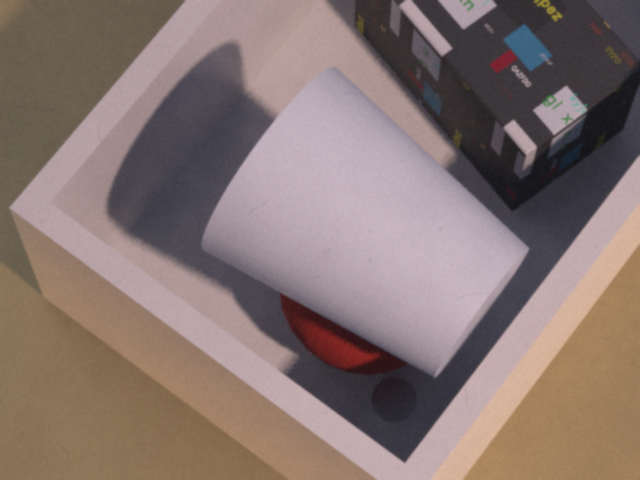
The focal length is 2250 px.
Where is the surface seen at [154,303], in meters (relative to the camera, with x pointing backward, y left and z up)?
(-0.887, 0.065, -0.025)

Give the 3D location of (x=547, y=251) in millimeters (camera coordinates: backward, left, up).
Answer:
(-1018, -103, -5)

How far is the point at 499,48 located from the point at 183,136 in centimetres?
14.7

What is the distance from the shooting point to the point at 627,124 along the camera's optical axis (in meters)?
1.038

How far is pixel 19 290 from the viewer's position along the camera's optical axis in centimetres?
101.5

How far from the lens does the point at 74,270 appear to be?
36.13 inches

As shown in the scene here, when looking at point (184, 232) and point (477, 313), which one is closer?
point (477, 313)

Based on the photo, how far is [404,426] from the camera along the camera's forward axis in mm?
992

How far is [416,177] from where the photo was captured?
2.845 ft

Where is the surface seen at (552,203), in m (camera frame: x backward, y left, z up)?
(-1.025, -0.106, 0.017)

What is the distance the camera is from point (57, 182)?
0.904m

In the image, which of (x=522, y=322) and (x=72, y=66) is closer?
(x=522, y=322)

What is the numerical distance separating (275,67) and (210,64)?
0.260 feet

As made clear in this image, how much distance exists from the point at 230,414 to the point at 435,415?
0.098 meters

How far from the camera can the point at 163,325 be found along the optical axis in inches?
35.07

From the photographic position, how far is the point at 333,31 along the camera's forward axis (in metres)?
1.053

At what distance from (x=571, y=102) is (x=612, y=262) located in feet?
0.232

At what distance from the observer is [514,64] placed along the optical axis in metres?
0.967

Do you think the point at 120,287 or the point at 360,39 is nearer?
the point at 120,287

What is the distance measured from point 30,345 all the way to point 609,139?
11.04 inches

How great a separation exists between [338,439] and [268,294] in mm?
154
